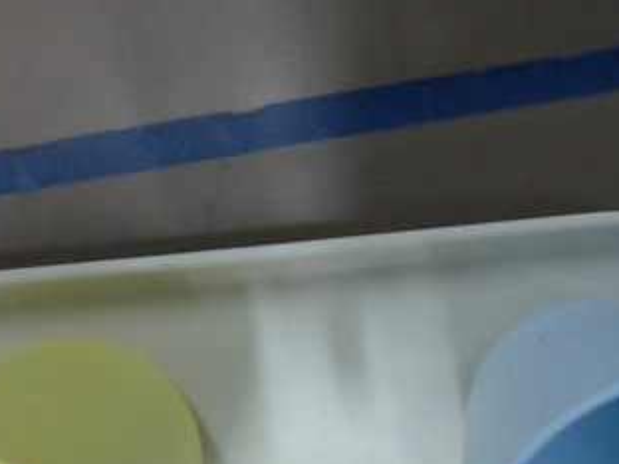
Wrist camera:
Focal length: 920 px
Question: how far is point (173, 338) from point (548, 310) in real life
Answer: Roughly 8.7 cm

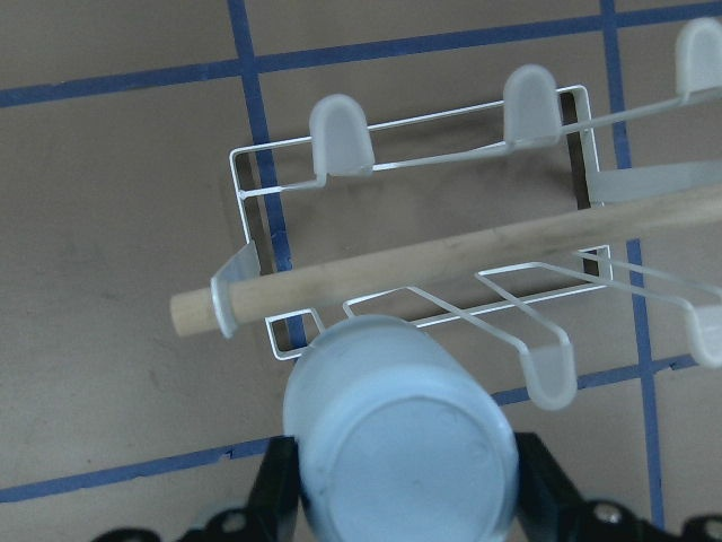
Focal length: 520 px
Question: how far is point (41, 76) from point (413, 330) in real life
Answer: Roughly 27.3 cm

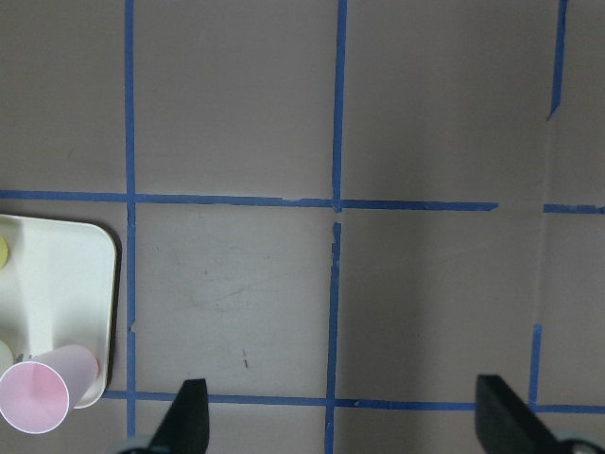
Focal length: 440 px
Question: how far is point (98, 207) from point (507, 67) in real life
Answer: Roughly 49.4 cm

